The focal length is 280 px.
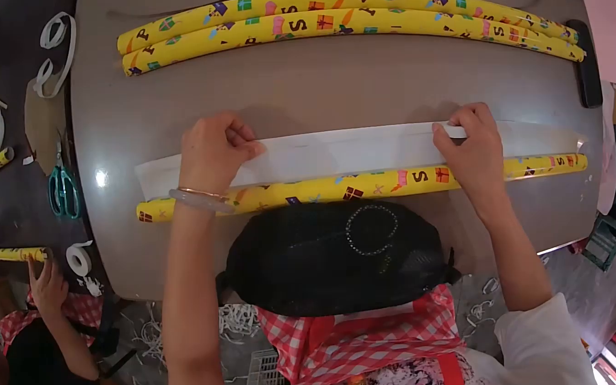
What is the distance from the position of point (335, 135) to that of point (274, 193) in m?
0.096

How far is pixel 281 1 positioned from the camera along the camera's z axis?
10.17 inches

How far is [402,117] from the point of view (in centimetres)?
31.7

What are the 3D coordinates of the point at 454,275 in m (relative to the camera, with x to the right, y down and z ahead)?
(0.214, 0.122, 0.358)

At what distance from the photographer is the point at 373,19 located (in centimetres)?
26.5

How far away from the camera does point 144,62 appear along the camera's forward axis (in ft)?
0.898

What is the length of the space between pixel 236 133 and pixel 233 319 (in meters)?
1.240

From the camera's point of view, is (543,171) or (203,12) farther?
(543,171)

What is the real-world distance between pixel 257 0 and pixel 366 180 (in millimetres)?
240

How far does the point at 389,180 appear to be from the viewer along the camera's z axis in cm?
31.0

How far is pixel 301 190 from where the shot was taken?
1.022ft

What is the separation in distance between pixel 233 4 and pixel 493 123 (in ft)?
1.083

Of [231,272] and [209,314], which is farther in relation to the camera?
[231,272]

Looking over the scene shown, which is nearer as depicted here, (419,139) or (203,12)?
(203,12)

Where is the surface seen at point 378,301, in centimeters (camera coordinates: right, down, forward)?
(8.6, 13.3, 31.6)

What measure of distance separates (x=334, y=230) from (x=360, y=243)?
0.034m

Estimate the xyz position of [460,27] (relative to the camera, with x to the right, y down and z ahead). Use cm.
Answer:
(18.6, -20.4, 26.3)

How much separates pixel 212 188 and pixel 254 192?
70 millimetres

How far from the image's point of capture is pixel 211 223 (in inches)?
9.50

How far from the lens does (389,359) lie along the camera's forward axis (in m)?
0.231

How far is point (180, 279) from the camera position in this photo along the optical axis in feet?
0.769
